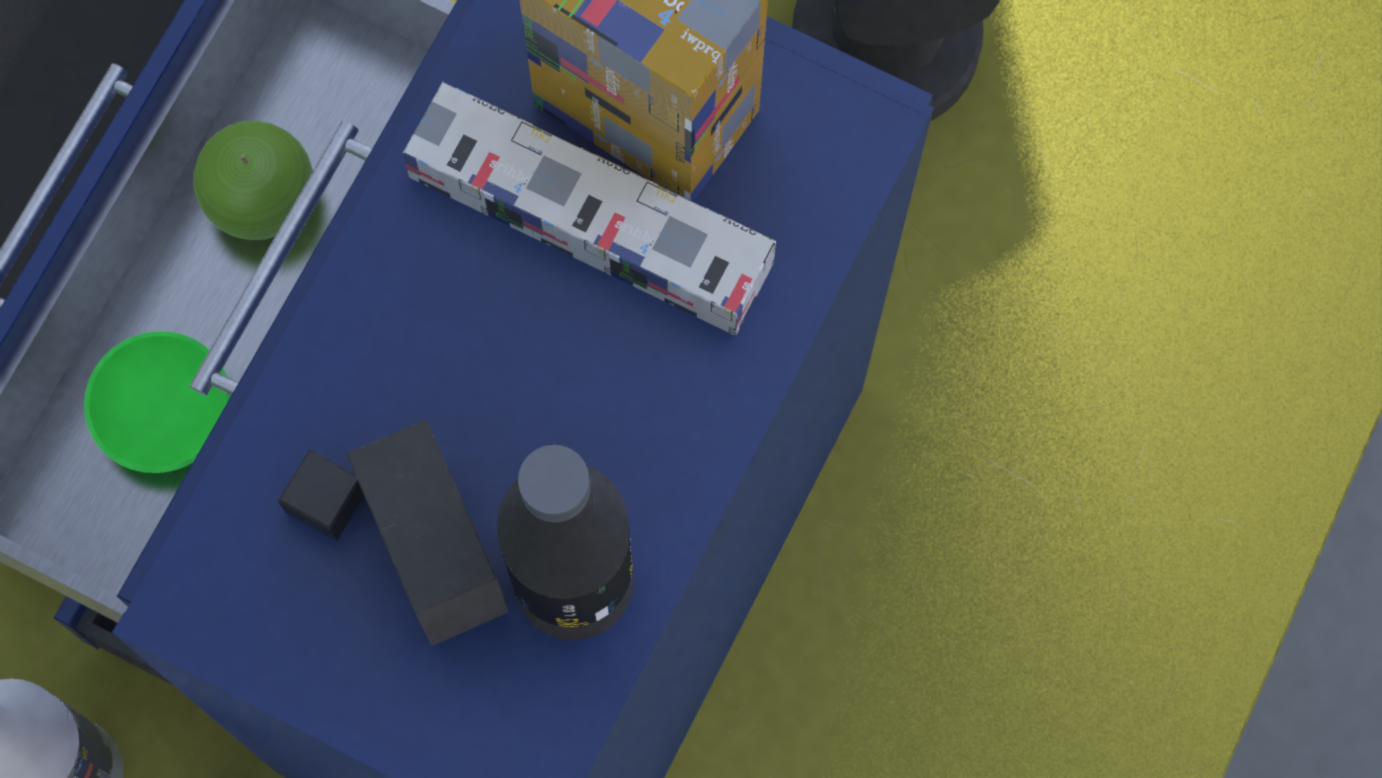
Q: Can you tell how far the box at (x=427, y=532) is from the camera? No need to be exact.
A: 1.3 m.
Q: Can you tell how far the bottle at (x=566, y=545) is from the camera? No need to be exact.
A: 1.2 m.
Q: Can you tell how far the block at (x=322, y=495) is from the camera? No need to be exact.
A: 1.4 m.
